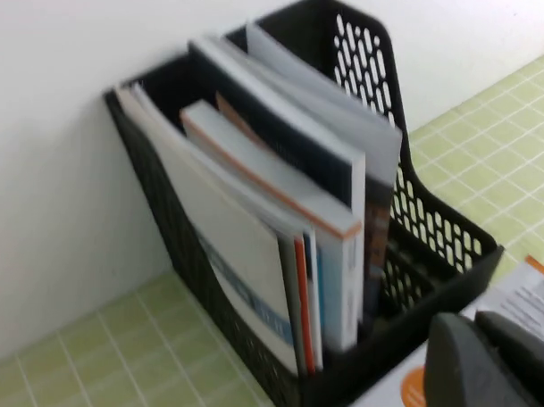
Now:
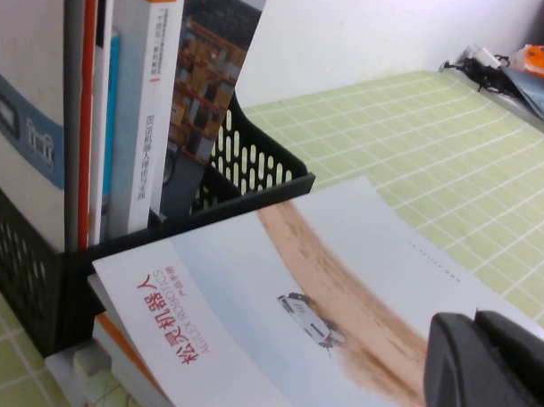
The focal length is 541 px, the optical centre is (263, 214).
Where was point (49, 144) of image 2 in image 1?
[280, 325]
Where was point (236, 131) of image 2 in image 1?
[418, 199]
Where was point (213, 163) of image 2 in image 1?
[398, 220]
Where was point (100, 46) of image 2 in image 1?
[310, 280]
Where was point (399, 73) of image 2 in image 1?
out of view
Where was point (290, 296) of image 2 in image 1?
hidden
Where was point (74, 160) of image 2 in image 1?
[299, 336]
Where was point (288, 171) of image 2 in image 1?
[476, 240]
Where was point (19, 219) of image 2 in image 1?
[260, 342]
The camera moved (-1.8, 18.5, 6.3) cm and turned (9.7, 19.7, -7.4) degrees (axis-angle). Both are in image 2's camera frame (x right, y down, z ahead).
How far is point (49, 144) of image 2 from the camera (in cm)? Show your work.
In image 1: (280, 325)
Lens distortion: small
With the camera's turn undone = (280, 325) rotated by (-9.7, -19.7, 7.4) degrees = (61, 423)
Parallax in y = 423 - 144 = 279 px
Pixels from centre = 423 - 214 = 209 px
Depth = (focal length * move down - pixels from centre * move ahead) / parallax = (541 * 18.5 - 209 * 6.3) / 279 = (10008.5 - 1316.7) / 279 = 8691.8 / 279 = 31.2 cm
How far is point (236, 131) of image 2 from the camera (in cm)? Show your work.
In image 1: (418, 199)
Lens distortion: small
With the camera's turn undone = (418, 199) rotated by (-9.7, -19.7, 7.4) degrees = (223, 298)
Parallax in y = 298 - 131 = 167 px
Pixels from centre = 298 - 214 = 84 px
Depth = (focal length * move down - pixels from centre * move ahead) / parallax = (541 * 18.5 - 84 * 6.3) / 167 = (10008.5 - 529.2) / 167 = 9479.3 / 167 = 56.8 cm
